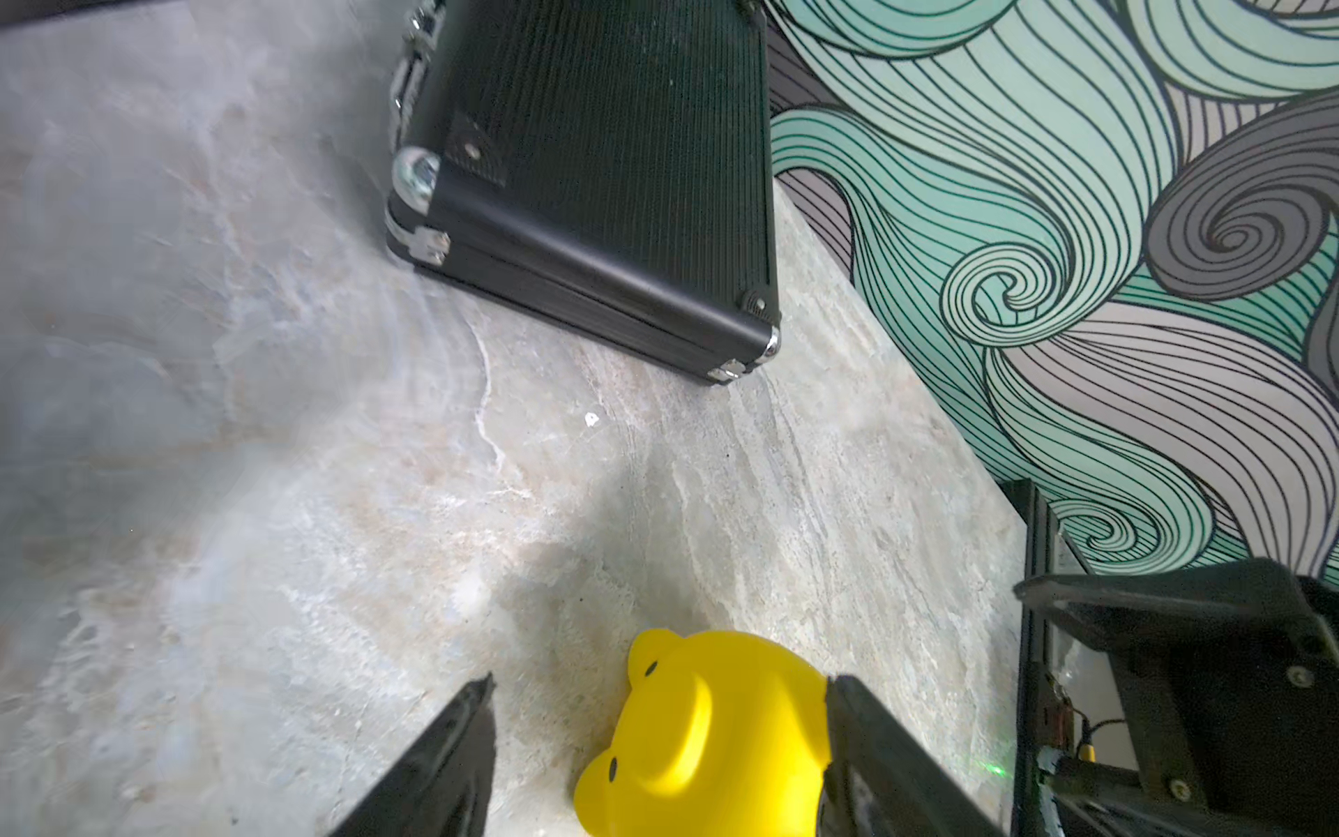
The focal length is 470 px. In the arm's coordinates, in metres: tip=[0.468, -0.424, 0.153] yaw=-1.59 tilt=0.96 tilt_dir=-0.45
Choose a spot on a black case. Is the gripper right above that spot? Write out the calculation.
Black case: at (583, 114)
Going straight down, the gripper lands at: (496, 656)
Error right in the image ≈ -0.003 m
Error up in the image ≈ 0.239 m
Image right, in the arm's axes = (cos(yaw), sin(yaw)) = (cos(-1.59), sin(-1.59)) = (-0.019, -1.000)
Image up, in the arm's axes = (-sin(yaw), cos(yaw)) = (1.000, -0.019)
Move = error right * image right + error up * image up = -0.003 * (-0.019, -1.000) + 0.239 * (1.000, -0.019) = (0.239, -0.002) m
New position = tip + move = (0.468, -0.424) + (0.239, -0.002) = (0.707, -0.426) m
Distance to move = sqrt(0.239^2 + (-0.002)^2) = 0.239 m
Lined up (within 0.02 m)? 0.239 >= 0.02, so no
